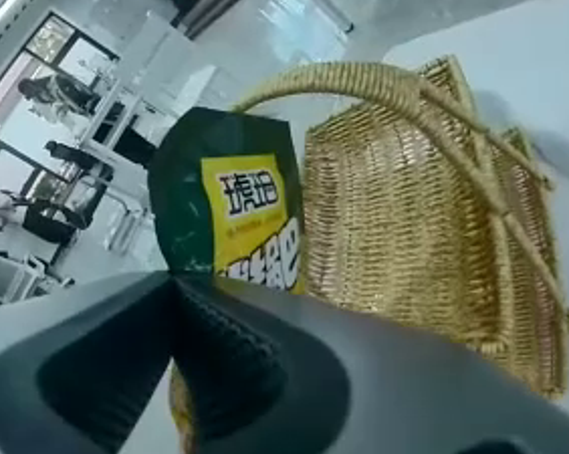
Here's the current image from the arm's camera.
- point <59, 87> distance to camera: 72 in
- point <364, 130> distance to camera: 10 in
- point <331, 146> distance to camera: 11 in
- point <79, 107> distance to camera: 75 in
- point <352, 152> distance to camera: 11 in
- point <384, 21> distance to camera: 49 in
